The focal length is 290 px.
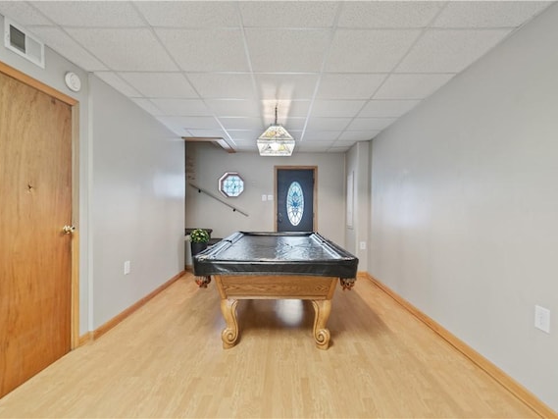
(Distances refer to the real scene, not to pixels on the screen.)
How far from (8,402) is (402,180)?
386 centimetres

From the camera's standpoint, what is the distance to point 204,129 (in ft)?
13.5

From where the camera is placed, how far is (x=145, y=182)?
340 cm

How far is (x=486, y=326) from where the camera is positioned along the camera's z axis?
81.1 inches

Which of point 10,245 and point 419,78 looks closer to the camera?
point 10,245

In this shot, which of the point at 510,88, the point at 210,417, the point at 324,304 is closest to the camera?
the point at 210,417

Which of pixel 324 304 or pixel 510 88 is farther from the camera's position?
pixel 324 304

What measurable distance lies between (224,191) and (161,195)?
2.07 meters

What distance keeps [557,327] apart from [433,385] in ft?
2.49

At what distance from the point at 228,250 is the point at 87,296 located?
121 cm

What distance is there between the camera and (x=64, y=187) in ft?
7.20

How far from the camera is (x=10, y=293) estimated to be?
1.77 metres

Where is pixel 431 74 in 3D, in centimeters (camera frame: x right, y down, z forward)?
(122, -109, 238)

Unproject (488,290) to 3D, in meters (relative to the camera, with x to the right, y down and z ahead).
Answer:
(1.45, 0.56, 2.04)

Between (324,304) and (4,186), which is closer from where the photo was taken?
(4,186)

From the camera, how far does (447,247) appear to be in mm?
2530

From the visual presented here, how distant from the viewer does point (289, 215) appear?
6.05 m

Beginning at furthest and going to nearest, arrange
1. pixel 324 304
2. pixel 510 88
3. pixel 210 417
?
pixel 324 304
pixel 510 88
pixel 210 417

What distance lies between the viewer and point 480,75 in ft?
7.00

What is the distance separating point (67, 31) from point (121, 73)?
0.58 metres

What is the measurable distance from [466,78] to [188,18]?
2.06 metres

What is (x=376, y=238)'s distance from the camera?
14.8 feet

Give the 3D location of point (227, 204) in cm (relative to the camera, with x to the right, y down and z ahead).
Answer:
(-105, -10, 592)
